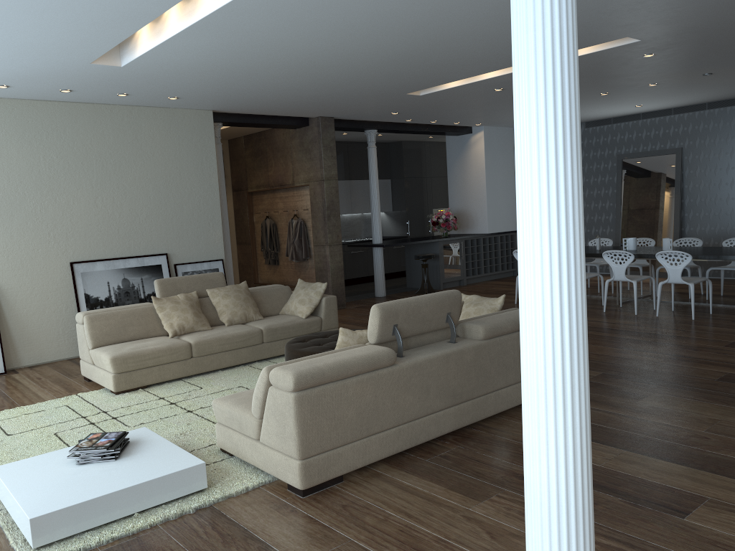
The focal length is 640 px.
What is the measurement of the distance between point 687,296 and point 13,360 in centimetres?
892

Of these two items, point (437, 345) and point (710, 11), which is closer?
point (437, 345)

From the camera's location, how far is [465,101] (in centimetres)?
913

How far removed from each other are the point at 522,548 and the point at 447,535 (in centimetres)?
35

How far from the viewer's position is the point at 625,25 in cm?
554

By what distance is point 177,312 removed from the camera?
21.3 feet

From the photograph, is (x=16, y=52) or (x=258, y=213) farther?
(x=258, y=213)

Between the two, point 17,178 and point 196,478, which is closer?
point 196,478

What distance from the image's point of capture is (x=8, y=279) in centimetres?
707

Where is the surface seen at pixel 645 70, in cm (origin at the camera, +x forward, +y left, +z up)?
(765, -334, 246)

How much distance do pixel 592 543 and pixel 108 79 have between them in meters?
6.31

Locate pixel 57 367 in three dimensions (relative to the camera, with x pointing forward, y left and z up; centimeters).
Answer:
(709, 345, -103)

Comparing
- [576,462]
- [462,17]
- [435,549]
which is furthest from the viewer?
[462,17]

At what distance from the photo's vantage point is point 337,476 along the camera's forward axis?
3596mm

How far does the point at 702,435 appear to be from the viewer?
4.00 meters

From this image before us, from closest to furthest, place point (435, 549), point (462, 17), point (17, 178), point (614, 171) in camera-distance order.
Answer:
point (435, 549) < point (462, 17) < point (17, 178) < point (614, 171)

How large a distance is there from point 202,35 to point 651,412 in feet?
14.5

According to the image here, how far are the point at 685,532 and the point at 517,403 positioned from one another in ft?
5.94

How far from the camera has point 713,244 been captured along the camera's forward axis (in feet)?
36.0

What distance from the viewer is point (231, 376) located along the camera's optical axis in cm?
615

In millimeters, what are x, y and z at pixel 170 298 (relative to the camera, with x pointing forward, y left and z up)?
(6620, 2049, -235)

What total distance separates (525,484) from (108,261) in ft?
23.1

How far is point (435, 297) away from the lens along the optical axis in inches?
169
